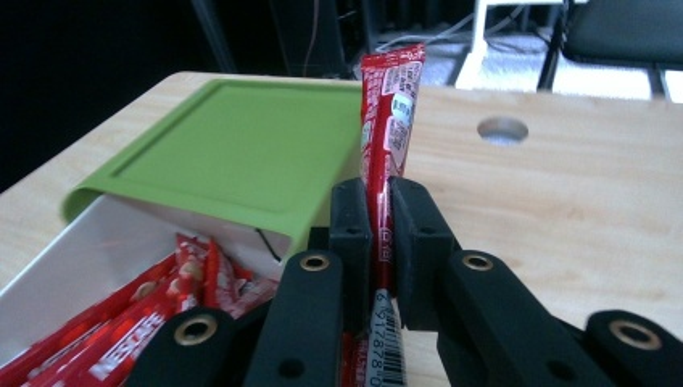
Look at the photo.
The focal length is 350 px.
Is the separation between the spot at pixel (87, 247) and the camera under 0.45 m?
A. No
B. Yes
B
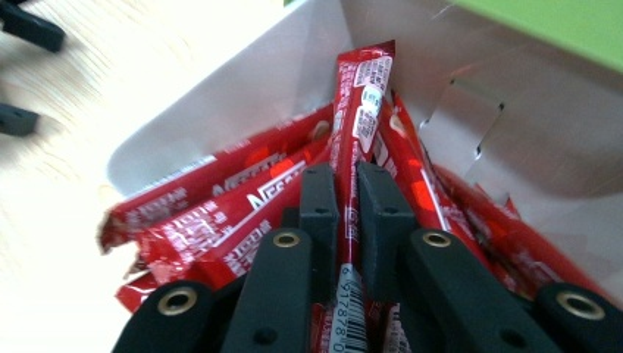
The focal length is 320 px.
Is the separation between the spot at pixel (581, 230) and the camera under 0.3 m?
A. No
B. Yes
B
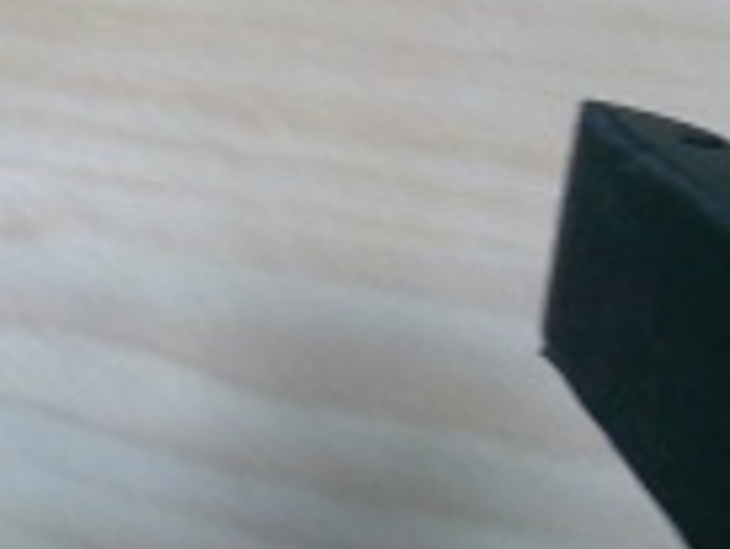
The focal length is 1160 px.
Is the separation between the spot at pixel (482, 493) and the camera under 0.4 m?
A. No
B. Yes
B
